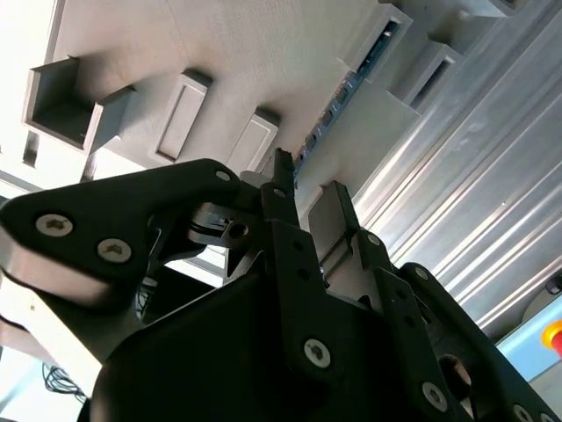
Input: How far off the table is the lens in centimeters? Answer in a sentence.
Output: It's 22.0 cm up.
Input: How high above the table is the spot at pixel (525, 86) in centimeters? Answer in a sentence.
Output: Its height is 0.0 cm.
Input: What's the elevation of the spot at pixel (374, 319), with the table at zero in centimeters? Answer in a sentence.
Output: It's 15.8 cm up.
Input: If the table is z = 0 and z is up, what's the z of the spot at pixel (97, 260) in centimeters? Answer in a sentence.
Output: Its height is 16.6 cm.
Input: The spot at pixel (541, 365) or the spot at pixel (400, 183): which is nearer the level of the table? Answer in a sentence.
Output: It's the spot at pixel (400, 183).
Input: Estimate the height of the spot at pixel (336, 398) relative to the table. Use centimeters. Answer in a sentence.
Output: It's 18.2 cm up.
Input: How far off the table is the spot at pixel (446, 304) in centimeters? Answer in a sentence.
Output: It's 14.1 cm up.
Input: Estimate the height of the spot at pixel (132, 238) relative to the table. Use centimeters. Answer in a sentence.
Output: Its height is 15.7 cm.
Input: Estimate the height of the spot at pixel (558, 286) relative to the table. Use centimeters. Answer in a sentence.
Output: It's 1.9 cm up.
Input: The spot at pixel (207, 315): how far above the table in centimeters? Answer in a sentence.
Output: It's 17.0 cm up.
